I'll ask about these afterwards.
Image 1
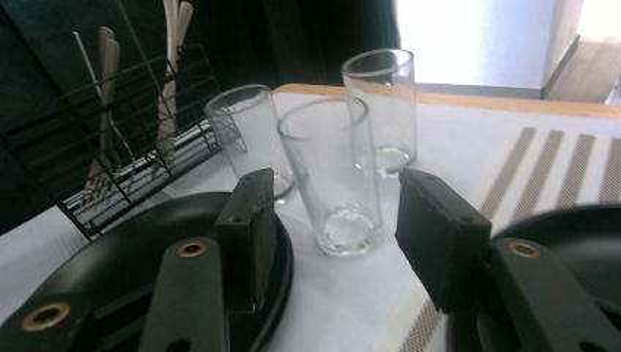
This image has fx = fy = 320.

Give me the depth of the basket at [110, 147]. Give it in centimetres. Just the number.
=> 34.5
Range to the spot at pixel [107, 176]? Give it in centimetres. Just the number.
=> 36.2
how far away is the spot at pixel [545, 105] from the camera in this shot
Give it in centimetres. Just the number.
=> 38.9
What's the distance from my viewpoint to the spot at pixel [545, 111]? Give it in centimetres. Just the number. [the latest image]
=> 38.0
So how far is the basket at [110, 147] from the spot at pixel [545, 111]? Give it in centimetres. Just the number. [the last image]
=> 50.4
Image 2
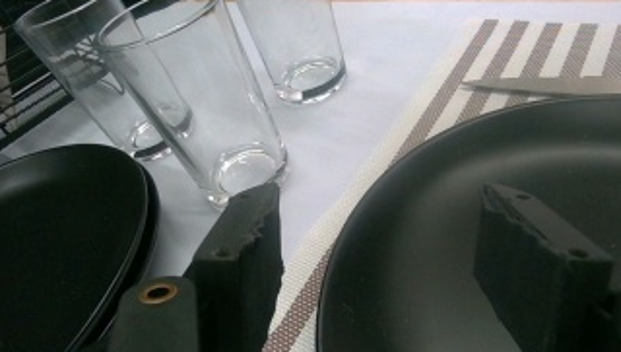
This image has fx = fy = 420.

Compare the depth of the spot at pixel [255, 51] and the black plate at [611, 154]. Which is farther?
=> spot at pixel [255, 51]
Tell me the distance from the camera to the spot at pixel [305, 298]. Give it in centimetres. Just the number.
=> 19.3
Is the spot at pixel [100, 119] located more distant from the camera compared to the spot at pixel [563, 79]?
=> yes
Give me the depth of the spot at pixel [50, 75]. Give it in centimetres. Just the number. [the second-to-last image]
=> 91.7
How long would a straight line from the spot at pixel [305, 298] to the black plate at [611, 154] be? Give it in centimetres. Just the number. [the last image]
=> 15.6
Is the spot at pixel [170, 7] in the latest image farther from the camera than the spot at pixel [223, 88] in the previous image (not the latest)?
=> no
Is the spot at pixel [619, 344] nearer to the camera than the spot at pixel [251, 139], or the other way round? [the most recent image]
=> spot at pixel [619, 344]
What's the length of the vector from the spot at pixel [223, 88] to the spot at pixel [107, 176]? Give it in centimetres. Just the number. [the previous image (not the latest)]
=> 103.5
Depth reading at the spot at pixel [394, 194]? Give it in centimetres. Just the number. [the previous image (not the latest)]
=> 29.3
